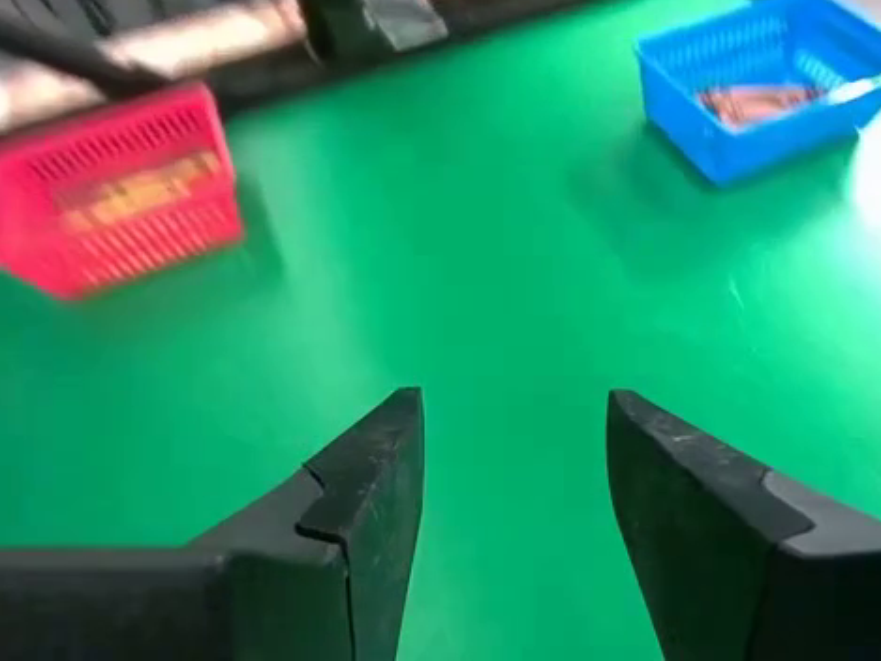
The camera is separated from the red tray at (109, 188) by forty-four centimetres.
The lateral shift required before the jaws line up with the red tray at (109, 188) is twenty-seven centimetres to the left.
